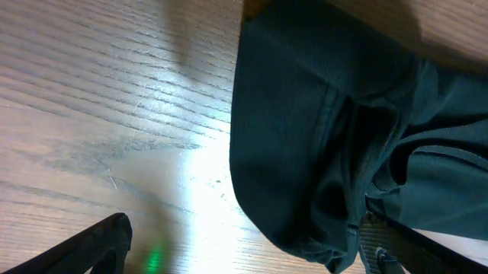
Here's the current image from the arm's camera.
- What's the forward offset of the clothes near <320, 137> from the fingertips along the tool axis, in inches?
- Around 3.4in.
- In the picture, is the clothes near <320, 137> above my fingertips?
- Yes.
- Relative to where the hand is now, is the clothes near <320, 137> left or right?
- Right.
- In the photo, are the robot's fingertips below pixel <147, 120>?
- Yes.
